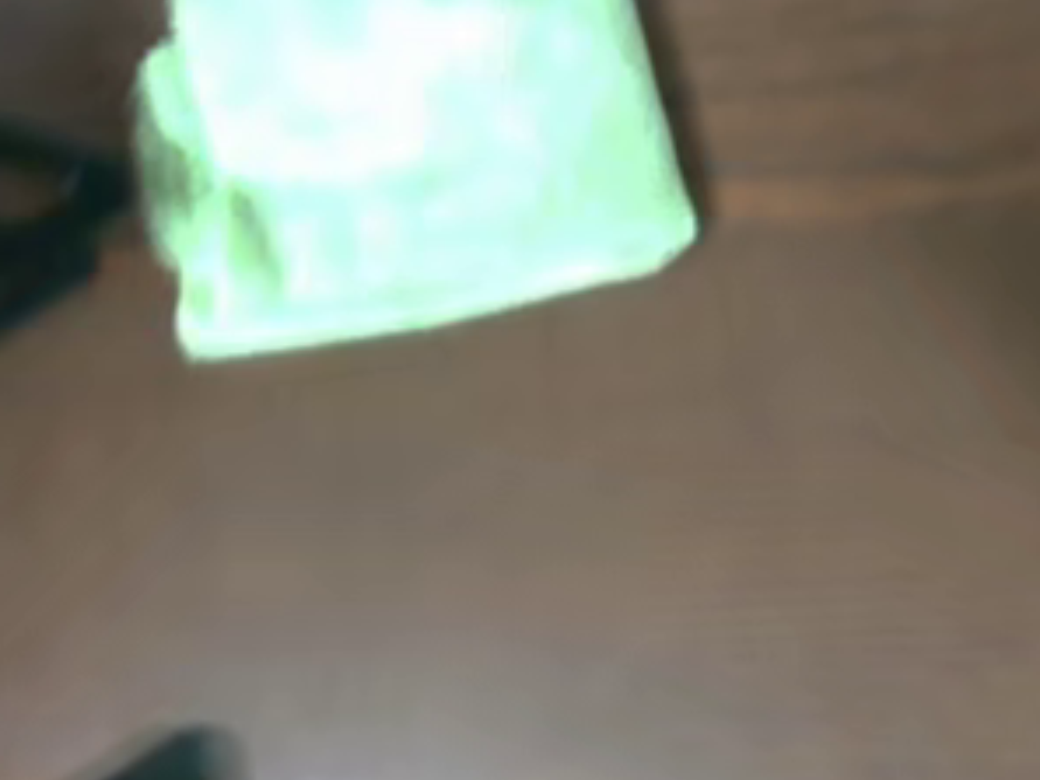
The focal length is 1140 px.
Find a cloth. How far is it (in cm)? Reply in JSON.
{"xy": [404, 134], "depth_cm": 31.6}
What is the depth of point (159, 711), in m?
0.327
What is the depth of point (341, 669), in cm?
32.3
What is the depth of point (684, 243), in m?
0.330
